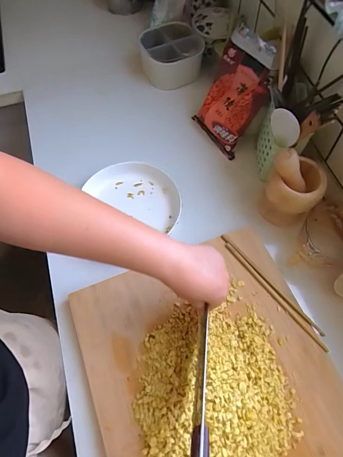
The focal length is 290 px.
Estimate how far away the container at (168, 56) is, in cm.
73.9
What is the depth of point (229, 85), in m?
0.58
